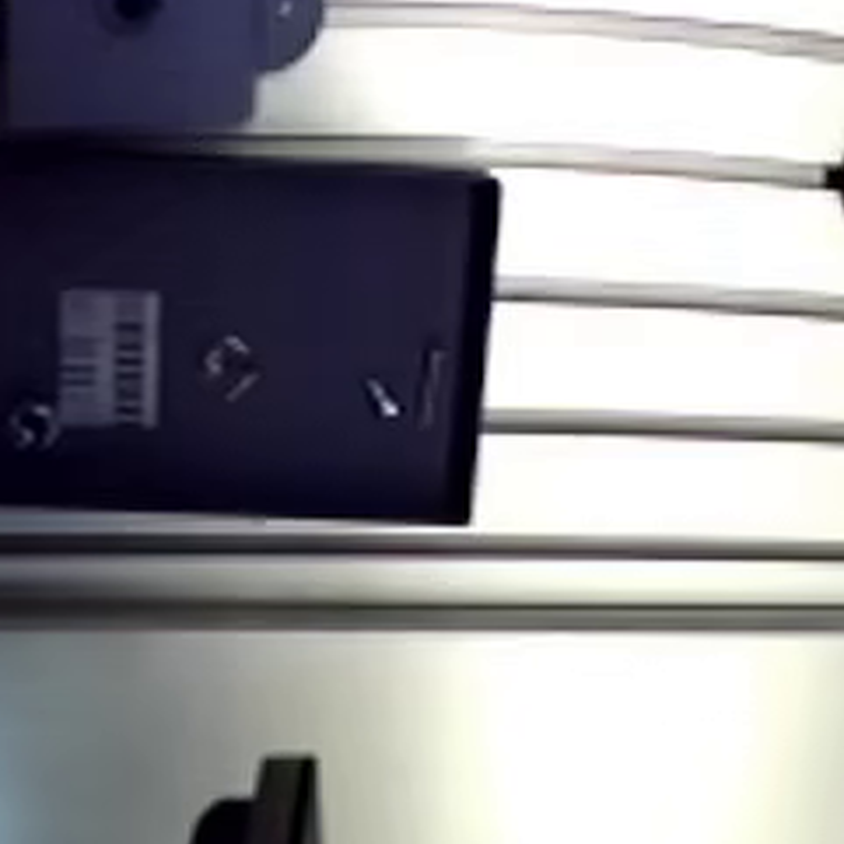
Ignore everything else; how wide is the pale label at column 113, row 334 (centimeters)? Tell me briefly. Approximately 3.8 cm.
